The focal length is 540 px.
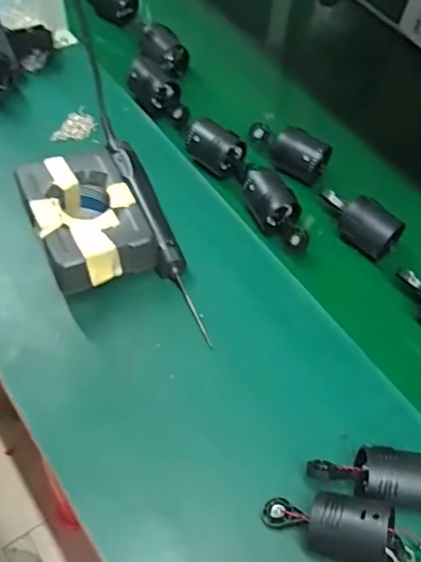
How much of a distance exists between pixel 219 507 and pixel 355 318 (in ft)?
0.994

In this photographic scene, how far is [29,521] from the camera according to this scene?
115.6 centimetres

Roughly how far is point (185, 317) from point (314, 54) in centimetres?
94.9

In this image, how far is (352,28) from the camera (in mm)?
1221

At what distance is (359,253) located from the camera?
0.694 m

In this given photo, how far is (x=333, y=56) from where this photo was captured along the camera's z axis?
129.5 cm

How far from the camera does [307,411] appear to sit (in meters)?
0.541

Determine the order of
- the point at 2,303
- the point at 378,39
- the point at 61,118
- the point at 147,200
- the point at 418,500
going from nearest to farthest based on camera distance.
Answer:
the point at 418,500 → the point at 2,303 → the point at 147,200 → the point at 61,118 → the point at 378,39

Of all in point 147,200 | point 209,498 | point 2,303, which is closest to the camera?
point 209,498

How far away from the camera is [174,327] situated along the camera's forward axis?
1.974ft

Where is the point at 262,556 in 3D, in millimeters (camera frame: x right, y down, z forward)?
(49, 255, 465)

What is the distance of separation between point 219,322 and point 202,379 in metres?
0.076

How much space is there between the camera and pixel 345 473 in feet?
1.584

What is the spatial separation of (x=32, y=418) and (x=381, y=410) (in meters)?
0.363

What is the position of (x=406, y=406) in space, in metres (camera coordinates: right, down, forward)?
(0.211, 0.136, 0.556)

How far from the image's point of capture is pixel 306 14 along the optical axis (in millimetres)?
1287

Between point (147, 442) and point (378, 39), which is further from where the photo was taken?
point (378, 39)

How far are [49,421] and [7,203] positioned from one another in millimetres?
307

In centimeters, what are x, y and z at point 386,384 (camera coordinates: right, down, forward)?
(19.5, 11.5, 57.5)

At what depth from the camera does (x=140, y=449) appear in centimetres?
53.5

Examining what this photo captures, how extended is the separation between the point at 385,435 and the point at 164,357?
0.247 m

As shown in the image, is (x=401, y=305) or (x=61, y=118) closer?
(x=401, y=305)

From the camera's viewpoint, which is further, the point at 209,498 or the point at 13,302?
the point at 13,302
